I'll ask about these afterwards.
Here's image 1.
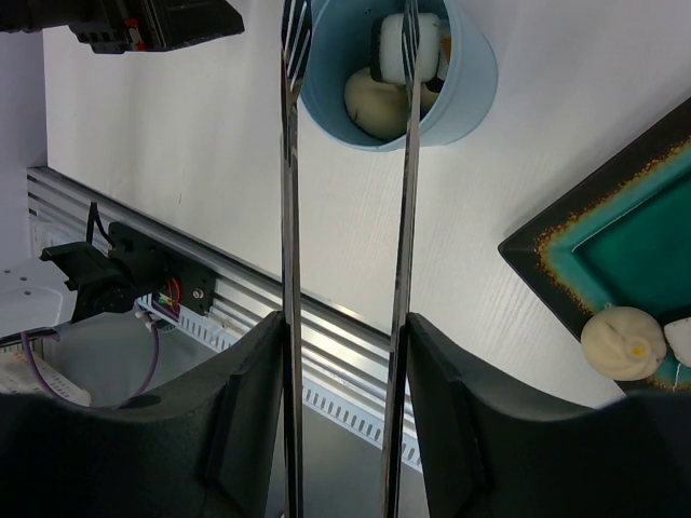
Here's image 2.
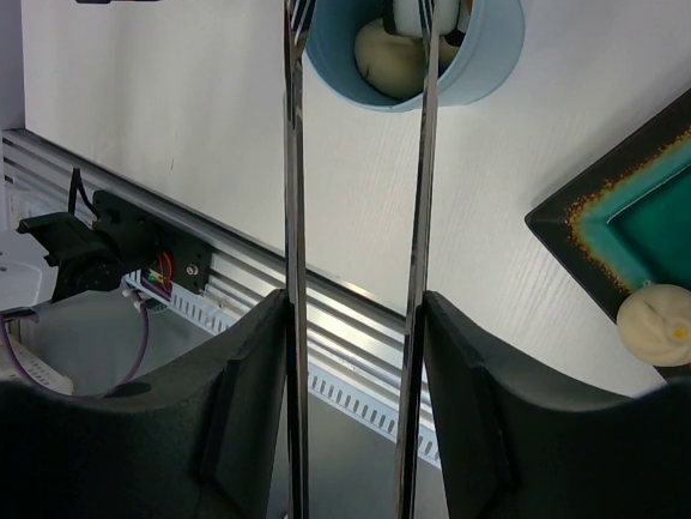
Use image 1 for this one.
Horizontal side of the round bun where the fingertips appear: left
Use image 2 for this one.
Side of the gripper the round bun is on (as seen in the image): right
